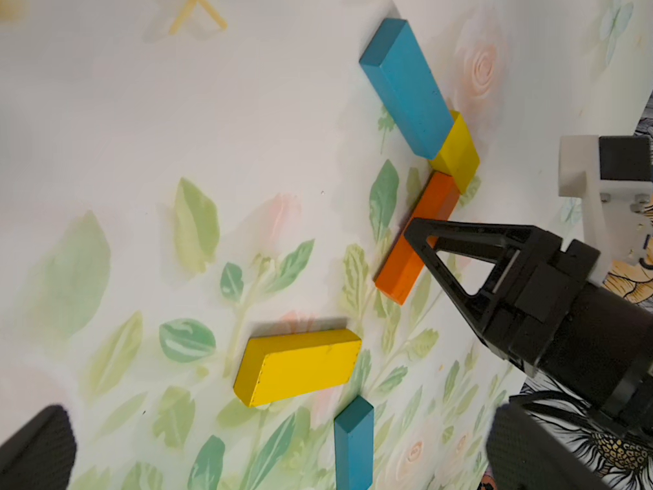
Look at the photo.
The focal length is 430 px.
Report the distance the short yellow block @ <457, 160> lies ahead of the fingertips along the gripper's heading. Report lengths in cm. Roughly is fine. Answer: 21
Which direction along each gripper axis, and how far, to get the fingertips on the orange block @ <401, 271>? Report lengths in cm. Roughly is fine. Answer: right: 8, then down: 9, then forward: 17
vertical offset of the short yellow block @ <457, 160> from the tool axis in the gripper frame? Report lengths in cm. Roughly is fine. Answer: down: 3
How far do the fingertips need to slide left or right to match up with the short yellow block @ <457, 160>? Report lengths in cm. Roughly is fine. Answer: right: 12
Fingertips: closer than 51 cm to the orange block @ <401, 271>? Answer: Yes.
